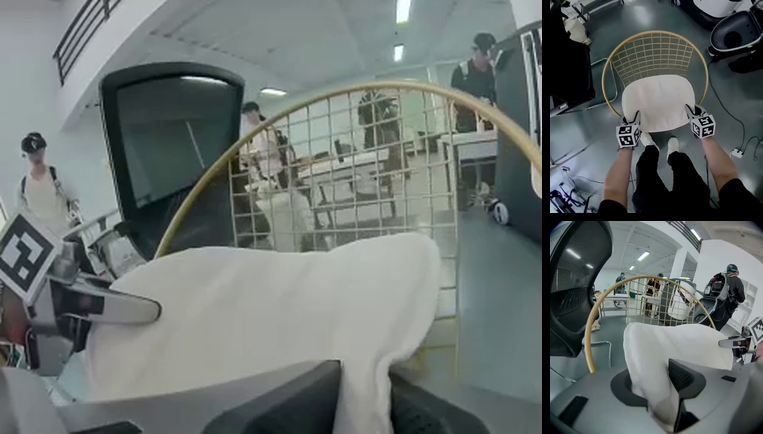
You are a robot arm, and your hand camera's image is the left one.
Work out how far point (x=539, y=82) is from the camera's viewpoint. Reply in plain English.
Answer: 466 mm.
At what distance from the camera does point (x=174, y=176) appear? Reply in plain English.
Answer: It's about 686 mm away.
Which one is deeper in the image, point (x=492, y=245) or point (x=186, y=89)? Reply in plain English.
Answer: I think point (x=492, y=245).
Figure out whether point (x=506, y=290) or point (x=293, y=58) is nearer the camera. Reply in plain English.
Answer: point (x=506, y=290)
